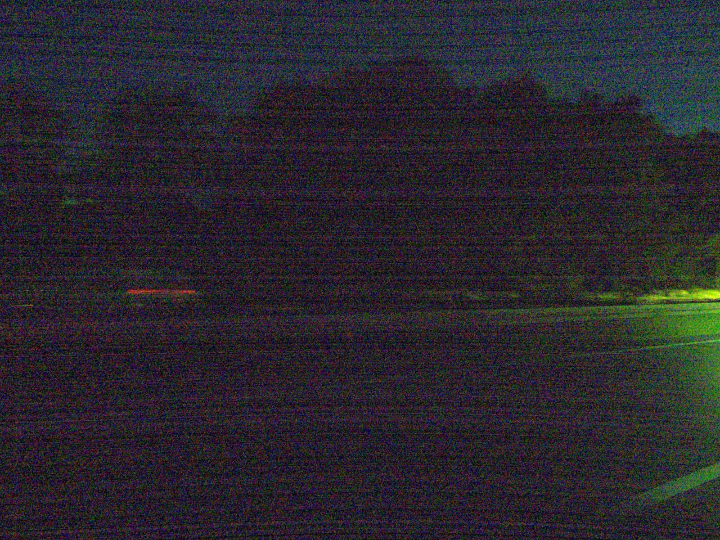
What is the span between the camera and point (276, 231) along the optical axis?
51421 mm

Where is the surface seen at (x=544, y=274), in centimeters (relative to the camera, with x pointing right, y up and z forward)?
(1587, -35, 3704)

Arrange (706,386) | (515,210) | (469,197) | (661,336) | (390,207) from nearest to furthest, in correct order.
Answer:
1. (706,386)
2. (661,336)
3. (515,210)
4. (469,197)
5. (390,207)

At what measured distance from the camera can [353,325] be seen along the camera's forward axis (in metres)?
7.18

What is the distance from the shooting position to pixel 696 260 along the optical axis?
47.7 metres

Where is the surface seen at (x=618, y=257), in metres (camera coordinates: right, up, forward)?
(23.80, 1.09, 39.28)

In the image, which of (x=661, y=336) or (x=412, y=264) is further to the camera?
(x=412, y=264)

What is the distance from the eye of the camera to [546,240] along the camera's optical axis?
4124 cm

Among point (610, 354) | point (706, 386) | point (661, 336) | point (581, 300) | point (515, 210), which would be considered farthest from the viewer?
point (515, 210)

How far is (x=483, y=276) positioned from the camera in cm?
3664

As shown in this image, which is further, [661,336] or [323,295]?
[323,295]

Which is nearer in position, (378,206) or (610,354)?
(610,354)

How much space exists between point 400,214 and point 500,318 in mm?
30176

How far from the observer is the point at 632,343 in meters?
9.46

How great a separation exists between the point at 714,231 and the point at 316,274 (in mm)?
42866

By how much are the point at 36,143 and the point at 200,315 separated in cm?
4544

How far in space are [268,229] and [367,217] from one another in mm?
28445

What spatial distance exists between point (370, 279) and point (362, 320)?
1078 inches

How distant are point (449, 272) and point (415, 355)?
28464 mm

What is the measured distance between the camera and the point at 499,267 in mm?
36997

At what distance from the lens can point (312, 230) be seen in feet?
110

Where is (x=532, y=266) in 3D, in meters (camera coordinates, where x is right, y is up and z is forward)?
(14.47, 0.31, 36.26)

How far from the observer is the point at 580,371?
6649mm
